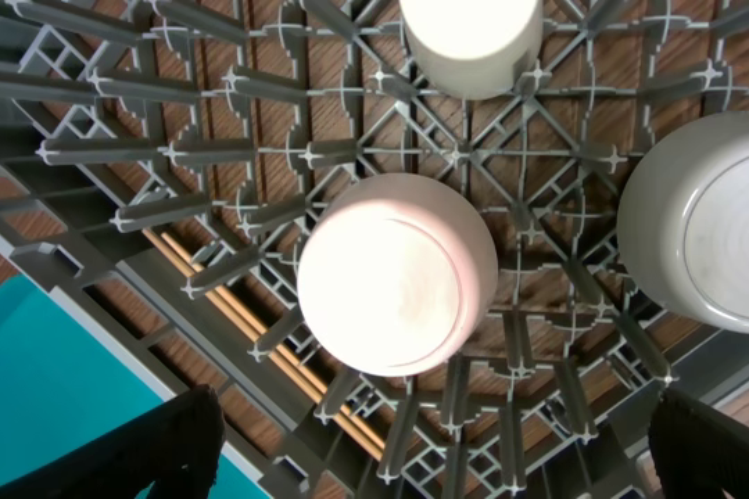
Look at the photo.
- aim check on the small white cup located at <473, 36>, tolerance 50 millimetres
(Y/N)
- N
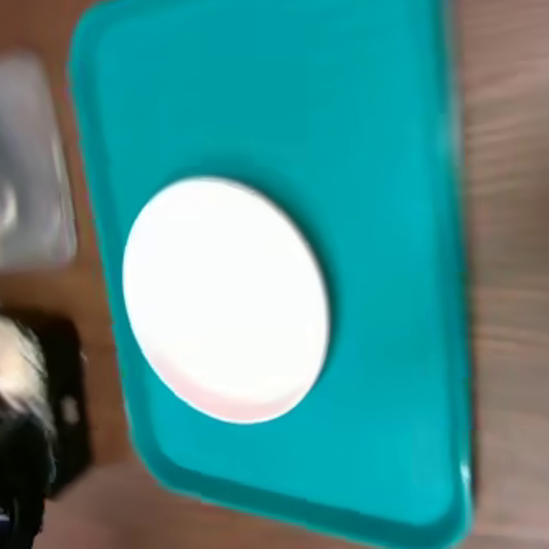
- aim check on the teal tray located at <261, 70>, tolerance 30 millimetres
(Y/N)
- N
